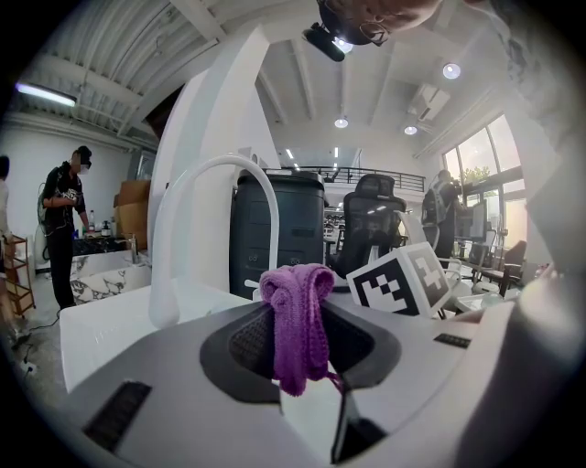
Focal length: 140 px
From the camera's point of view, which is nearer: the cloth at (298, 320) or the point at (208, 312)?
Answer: the cloth at (298, 320)
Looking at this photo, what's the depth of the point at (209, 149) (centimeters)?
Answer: 48.7 centimeters
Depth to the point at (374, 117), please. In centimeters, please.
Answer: 398.0 centimeters
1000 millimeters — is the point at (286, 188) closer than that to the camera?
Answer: yes
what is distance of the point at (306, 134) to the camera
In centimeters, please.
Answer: 535.7 centimeters
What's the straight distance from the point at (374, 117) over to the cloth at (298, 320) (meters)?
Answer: 6.708 meters
